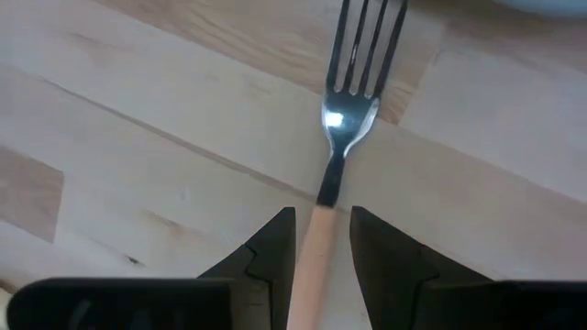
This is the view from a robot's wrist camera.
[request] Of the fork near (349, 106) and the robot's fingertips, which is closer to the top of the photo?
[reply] the fork near (349, 106)
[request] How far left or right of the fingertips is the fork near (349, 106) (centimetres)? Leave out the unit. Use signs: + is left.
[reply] -1.3
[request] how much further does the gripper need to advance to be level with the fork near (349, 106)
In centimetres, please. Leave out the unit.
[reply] 3.1
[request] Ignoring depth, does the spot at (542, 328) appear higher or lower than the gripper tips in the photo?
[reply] lower
